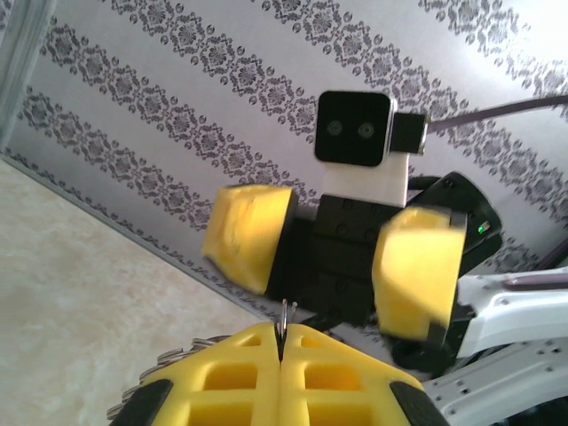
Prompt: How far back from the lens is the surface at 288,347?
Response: It's 7.7 cm away.

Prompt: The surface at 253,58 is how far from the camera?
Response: Approximately 58.0 cm.

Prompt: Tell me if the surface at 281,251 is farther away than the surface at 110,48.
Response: Nope

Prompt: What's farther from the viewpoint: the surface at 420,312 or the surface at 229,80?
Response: The surface at 229,80, it's more distant.

